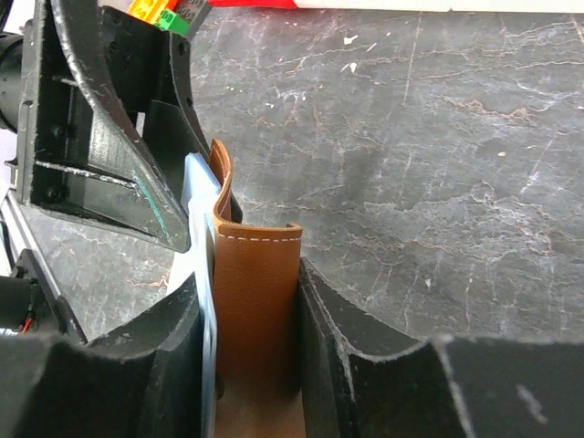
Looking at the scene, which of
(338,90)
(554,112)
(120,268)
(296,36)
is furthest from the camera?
(120,268)

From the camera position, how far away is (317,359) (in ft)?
0.237

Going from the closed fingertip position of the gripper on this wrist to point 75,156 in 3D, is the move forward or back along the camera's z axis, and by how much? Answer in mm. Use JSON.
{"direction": "forward", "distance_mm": 30}

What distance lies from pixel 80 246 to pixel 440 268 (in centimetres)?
40.7

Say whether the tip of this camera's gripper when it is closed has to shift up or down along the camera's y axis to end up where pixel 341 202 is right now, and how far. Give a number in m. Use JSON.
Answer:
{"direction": "up", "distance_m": 0.028}

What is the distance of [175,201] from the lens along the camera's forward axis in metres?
0.176

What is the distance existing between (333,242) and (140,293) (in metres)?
0.203

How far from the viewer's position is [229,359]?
0.351ft

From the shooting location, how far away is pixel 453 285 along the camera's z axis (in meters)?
0.205

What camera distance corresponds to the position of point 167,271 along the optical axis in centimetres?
34.2

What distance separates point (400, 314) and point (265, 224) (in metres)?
0.117

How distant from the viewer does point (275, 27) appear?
346 mm

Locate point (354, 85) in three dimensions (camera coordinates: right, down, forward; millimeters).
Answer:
(43, -92, 277)

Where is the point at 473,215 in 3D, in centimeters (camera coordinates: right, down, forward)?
(9.2, -0.2, 20.9)

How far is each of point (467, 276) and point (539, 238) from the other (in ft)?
0.117

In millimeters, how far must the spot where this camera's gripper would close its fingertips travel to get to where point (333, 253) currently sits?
108

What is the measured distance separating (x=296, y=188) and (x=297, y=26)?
146 millimetres

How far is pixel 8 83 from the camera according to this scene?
194mm

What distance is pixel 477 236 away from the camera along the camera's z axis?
0.205 meters

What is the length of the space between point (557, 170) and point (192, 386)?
0.194 m

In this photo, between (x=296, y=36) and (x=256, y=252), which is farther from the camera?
(x=296, y=36)

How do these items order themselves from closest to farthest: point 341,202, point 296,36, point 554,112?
point 554,112, point 341,202, point 296,36

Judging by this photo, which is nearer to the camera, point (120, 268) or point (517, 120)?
point (517, 120)

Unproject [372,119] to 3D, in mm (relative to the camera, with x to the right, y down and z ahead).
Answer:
(52, -64, 260)

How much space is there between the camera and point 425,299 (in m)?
0.211

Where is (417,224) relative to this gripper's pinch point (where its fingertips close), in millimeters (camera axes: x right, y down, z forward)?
(83, -14, 76)
